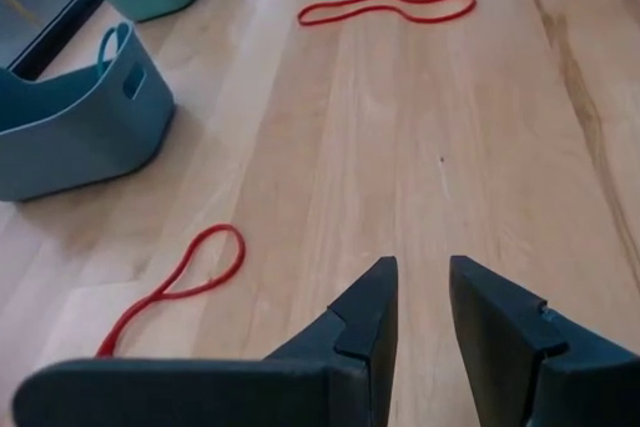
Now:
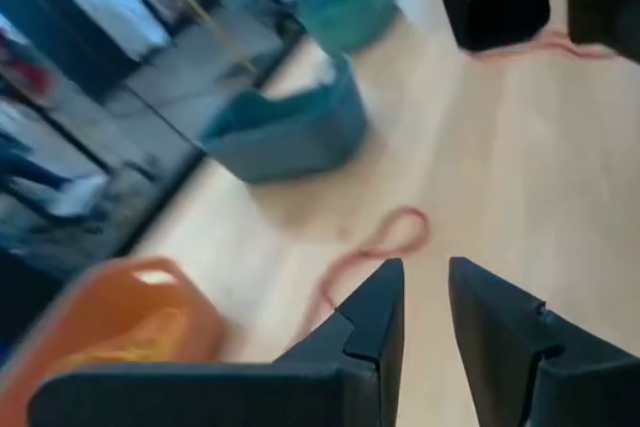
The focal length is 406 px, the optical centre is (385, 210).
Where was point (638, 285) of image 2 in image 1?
hidden
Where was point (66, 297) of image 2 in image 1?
out of view
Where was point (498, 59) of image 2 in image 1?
[330, 29]
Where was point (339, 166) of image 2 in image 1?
[138, 172]
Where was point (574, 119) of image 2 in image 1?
[410, 103]
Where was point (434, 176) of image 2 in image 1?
[254, 182]
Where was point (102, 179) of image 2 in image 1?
out of view
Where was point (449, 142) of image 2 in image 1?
[273, 136]
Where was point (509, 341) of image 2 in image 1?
on the gripper
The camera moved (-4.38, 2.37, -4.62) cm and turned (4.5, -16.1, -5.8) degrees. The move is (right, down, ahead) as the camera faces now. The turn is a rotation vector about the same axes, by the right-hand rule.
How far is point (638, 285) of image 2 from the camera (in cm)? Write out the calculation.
Match in image 1: hidden, so can't triangulate
Depth ≈ 19.0 cm
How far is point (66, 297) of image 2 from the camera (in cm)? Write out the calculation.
Match in image 1: out of view, so can't triangulate
Depth ≈ 27.9 cm
